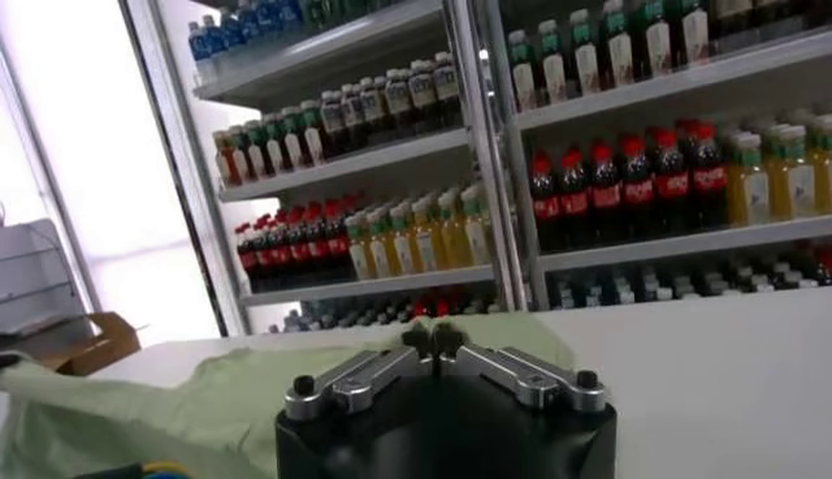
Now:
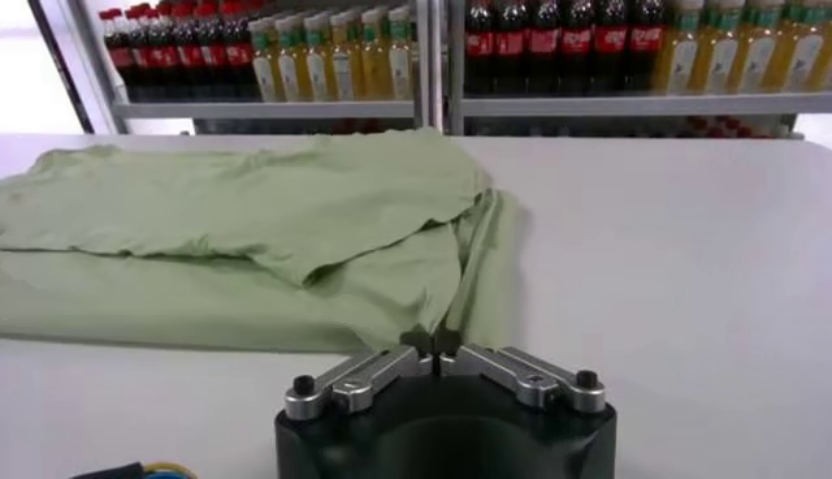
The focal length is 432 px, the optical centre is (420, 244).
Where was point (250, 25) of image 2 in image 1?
[346, 220]
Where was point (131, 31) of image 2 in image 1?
[256, 238]
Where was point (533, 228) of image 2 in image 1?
[624, 413]
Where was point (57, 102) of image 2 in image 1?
[196, 295]
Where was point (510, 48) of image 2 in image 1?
[576, 207]
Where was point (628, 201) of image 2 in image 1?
[722, 372]
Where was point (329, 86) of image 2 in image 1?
[415, 261]
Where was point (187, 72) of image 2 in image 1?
[297, 264]
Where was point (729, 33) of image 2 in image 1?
[800, 159]
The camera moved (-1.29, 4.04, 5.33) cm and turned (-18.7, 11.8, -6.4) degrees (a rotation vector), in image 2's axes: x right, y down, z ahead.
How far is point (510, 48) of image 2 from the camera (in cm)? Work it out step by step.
In image 1: (576, 207)
Lens distortion: small
With the camera's turn undone = (576, 207) rotated by (18.7, -11.8, 6.4) degrees = (500, 75)
Disparity in y = 75 - 48 = 27 px
Pixels from centre = 75 - 244 = -169 px
Depth = (focal length * move down - pixels from centre * move ahead) / disparity = (432 * 4.04 - (-169) * 5.33) / 27 = (1745.28 - (-900.77)) / 27 = 2646.05 / 27 = 98.0 cm
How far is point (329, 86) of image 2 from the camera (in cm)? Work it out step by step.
In image 1: (415, 261)
Lens distortion: small
With the camera's turn undone = (415, 261) rotated by (18.7, -11.8, 6.4) degrees = (328, 109)
Disparity in y = 109 - 86 = 23 px
Pixels from centre = 109 - 244 = -135 px
Depth = (focal length * move down - pixels from centre * move ahead) / disparity = (432 * 4.04 - (-135) * 5.33) / 23 = (1745.28 - (-719.55)) / 23 = 2464.83 / 23 = 107.2 cm
